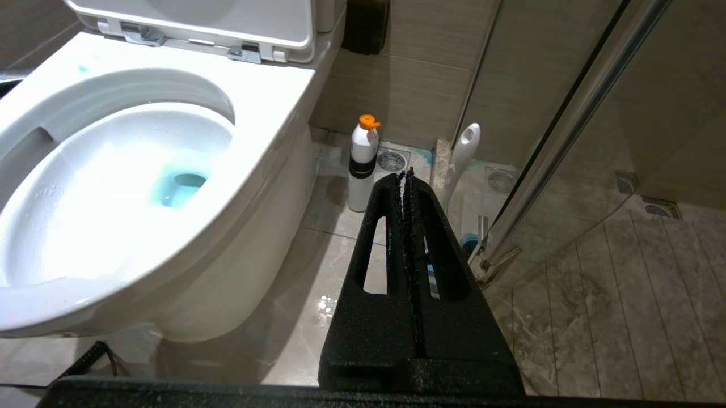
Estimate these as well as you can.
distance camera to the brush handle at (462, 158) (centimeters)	49
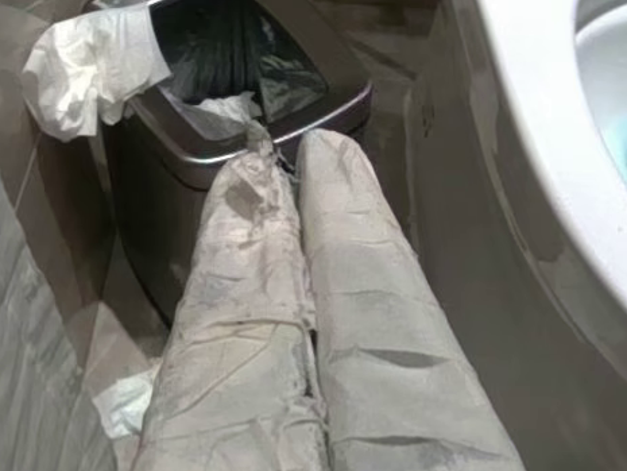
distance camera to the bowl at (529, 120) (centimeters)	49
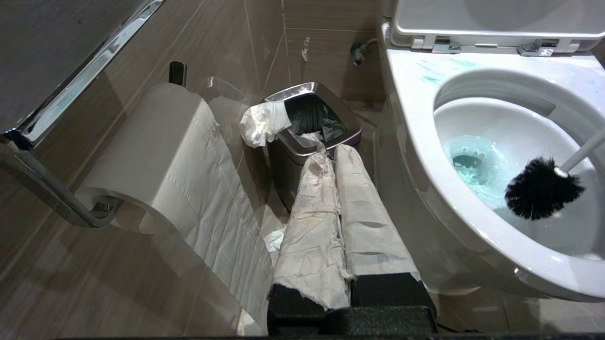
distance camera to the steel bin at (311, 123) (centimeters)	81
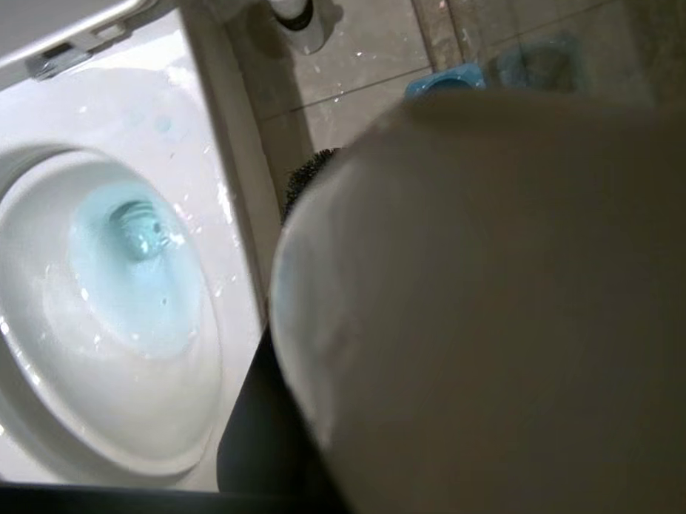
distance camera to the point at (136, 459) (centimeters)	55
